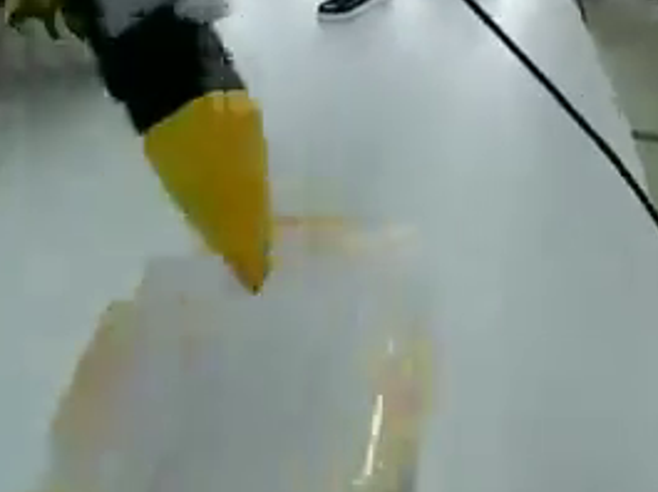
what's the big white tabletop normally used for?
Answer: It's used for setting things down and working on them.
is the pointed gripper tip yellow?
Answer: yes, it's yellow
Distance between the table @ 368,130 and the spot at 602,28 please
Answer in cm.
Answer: 287 cm
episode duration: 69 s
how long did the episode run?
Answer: The episode ran for 69 seconds.
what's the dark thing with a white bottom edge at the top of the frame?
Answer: a shoe
